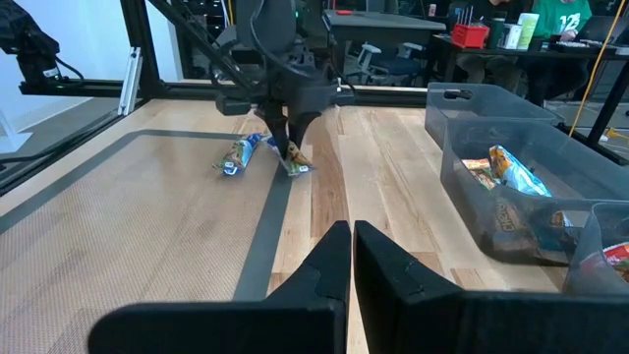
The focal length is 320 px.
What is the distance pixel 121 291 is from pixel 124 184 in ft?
0.620

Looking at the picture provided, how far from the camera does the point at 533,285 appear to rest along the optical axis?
0.285 meters

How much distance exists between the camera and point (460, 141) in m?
0.442

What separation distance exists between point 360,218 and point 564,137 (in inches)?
10.97

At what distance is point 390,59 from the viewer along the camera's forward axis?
11.342 feet

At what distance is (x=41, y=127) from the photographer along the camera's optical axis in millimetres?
2813

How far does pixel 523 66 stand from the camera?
273.6 cm

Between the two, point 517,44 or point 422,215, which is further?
point 517,44

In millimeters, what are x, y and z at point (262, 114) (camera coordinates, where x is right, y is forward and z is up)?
(-73, 410, 82)

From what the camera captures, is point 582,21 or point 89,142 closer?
point 89,142

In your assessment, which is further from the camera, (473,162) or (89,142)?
(89,142)

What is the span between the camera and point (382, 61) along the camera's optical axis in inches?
136.25

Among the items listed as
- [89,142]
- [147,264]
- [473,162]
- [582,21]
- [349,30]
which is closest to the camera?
[147,264]

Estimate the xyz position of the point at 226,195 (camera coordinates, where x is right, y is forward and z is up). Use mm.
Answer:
(-115, 396, -20)

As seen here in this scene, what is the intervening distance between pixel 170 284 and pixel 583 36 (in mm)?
3713

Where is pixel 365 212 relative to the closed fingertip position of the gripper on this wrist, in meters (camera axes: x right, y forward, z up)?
(0.043, 0.265, -0.021)

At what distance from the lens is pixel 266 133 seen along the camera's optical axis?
57.1cm

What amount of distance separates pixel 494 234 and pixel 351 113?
1.434 feet

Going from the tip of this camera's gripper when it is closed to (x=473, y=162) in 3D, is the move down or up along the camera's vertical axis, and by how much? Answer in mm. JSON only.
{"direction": "up", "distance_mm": 39}

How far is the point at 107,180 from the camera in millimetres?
415

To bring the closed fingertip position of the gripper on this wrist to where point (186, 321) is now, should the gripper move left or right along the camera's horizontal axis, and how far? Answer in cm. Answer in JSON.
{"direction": "left", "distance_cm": 2.5}

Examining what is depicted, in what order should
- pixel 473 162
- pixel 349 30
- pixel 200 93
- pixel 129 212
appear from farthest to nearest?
1. pixel 349 30
2. pixel 200 93
3. pixel 473 162
4. pixel 129 212

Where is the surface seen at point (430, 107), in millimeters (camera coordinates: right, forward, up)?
(210, 601, 134)

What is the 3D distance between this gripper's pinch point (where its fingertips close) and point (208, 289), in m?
0.205

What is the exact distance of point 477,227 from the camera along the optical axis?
335mm

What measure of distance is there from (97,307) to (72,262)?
70 mm

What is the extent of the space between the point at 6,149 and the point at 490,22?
3.845 meters
